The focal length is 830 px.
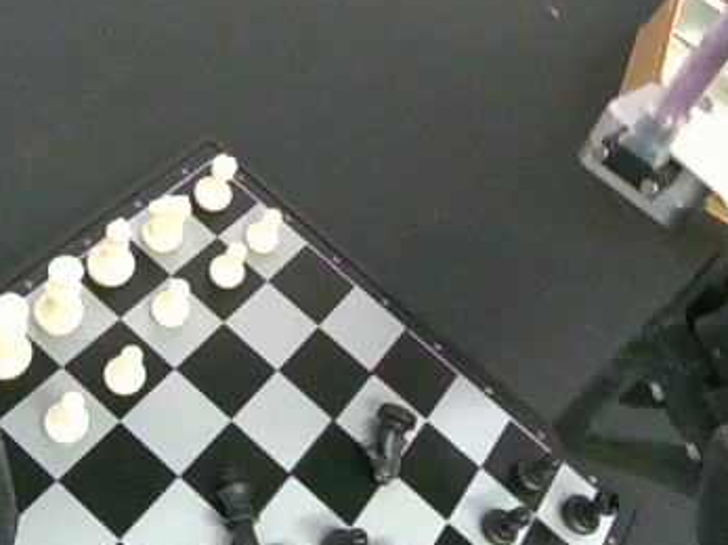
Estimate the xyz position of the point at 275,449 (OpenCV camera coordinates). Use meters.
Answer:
(-0.036, 0.072, 0.343)

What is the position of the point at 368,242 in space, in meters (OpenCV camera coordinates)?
(0.002, -0.017, 0.439)

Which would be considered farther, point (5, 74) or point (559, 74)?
point (559, 74)

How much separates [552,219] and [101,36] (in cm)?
28.5

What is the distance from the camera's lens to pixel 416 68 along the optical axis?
529 mm

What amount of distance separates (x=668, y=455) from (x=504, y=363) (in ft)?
0.529

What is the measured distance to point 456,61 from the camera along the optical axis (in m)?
0.549

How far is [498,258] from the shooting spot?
46.9cm

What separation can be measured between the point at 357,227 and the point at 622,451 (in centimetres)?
19.8

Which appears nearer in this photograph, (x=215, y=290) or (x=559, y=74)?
(x=215, y=290)

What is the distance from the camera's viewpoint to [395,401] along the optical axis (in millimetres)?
377

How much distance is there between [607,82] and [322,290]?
328mm

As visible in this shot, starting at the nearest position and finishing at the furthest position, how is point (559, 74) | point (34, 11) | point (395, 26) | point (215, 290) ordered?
point (215, 290) → point (34, 11) → point (395, 26) → point (559, 74)

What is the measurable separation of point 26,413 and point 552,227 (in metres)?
0.317

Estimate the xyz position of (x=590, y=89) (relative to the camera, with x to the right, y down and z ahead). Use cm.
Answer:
(16.5, -13.4, 59.2)

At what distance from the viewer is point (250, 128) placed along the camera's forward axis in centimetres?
44.8

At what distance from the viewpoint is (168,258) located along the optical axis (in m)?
0.369

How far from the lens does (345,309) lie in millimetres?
392

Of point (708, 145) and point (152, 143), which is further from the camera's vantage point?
point (152, 143)

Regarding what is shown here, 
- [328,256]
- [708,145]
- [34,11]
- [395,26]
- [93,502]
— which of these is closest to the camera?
[708,145]

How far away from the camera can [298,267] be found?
0.394 metres

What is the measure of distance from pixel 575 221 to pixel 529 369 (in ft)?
0.391

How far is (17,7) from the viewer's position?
1.414 ft
